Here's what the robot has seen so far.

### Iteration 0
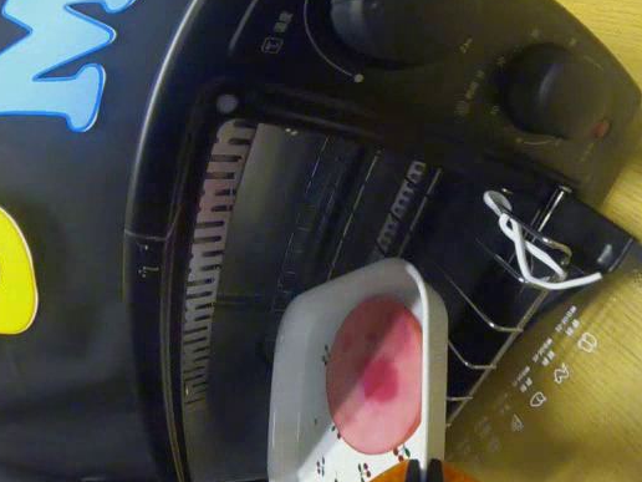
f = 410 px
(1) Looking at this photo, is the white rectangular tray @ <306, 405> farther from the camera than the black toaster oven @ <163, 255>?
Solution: Yes
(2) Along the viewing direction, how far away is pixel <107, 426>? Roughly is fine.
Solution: 75 cm from the camera.
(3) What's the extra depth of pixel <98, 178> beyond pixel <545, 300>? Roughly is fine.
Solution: Pixel <98, 178> is farther by 43 cm.

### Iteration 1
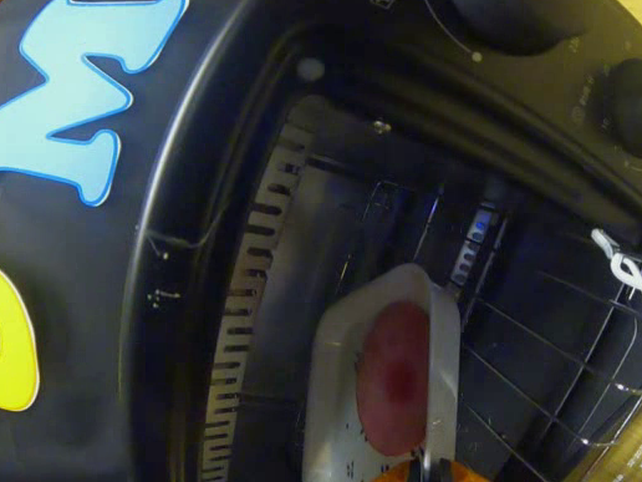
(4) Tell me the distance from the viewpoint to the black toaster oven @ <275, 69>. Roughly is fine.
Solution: I'd say 7 cm.
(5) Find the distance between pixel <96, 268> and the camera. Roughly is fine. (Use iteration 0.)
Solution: 63 cm, roughly.
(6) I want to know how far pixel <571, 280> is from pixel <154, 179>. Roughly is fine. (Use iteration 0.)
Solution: 13 cm

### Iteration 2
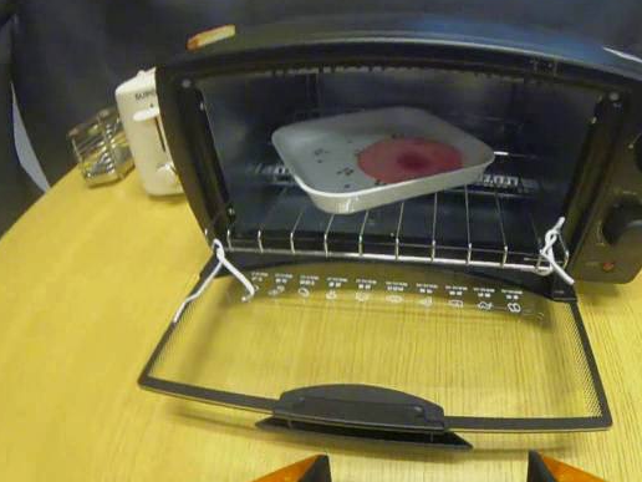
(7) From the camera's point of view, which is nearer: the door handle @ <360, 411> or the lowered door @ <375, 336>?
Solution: Pretty sure it's the door handle.
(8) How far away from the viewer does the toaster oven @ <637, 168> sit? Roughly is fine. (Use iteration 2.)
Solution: It's 18 cm away.
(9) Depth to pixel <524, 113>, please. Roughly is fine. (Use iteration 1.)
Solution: About 8 cm from the camera.
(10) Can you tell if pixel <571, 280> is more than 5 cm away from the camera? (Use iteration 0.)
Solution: Yes
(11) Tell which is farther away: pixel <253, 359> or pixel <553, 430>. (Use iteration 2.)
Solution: I think pixel <253, 359>.
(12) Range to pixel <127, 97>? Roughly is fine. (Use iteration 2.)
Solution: It's 36 cm away.
